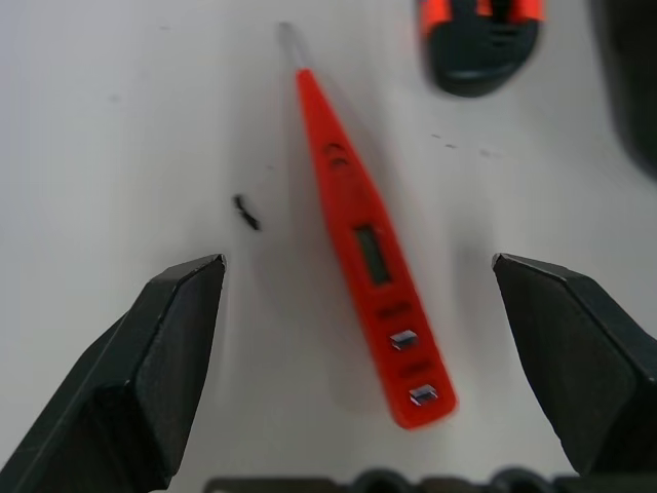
- the small all-orange screwdriver at (365, 253) depth estimate (mm): 105
- depth at the spot at pixel (231, 244) (mm): 112
- the spot at pixel (379, 340) or the spot at pixel (161, 355) nearer camera: spot at pixel (161, 355)
